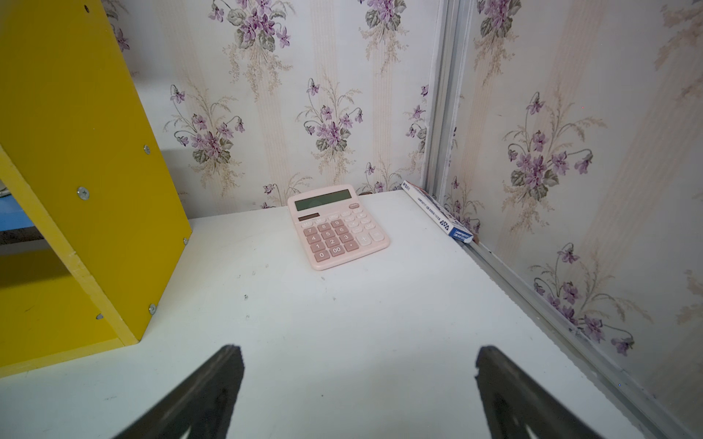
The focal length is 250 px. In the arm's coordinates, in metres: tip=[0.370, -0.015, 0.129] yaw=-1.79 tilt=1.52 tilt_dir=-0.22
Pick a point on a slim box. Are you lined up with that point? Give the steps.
Slim box: at (438, 211)
Going straight down, the gripper lands: below the image
Error right in the image ≈ 0.137 m
Error up in the image ≈ 0.312 m
Image right, in the arm's axes = (cos(yaw), sin(yaw)) = (cos(-1.79), sin(-1.79)) = (-0.217, -0.976)
Image up, in the arm's axes = (-sin(yaw), cos(yaw)) = (0.976, -0.217)
Move = error right · image right + error up · image up = 0.137 · (-0.217, -0.976) + 0.312 · (0.976, -0.217) = (0.275, -0.201) m
New position = tip + move = (0.370, -0.015) + (0.275, -0.201) = (0.645, -0.216) m
Length of the move = √(0.275² + (-0.201)²) = 0.341 m
Lined up (within 0.02 m)? 0.341 ≥ 0.02, so no
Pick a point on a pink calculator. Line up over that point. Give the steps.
Pink calculator: at (337, 228)
Going straight down, the gripper lands: below the image
Error right in the image ≈ -0.030 m
Error up in the image ≈ 0.256 m
Image right, in the arm's axes = (cos(yaw), sin(yaw)) = (cos(-1.79), sin(-1.79)) = (-0.217, -0.976)
Image up, in the arm's axes = (-sin(yaw), cos(yaw)) = (0.976, -0.217)
Move = error right · image right + error up · image up = -0.030 · (-0.217, -0.976) + 0.256 · (0.976, -0.217) = (0.256, -0.026) m
New position = tip + move = (0.370, -0.015) + (0.256, -0.026) = (0.626, -0.041) m
Length of the move = √(0.256² + (-0.026)²) = 0.257 m
Lined up already (within 0.02 m)? 0.257 ≥ 0.02, so no
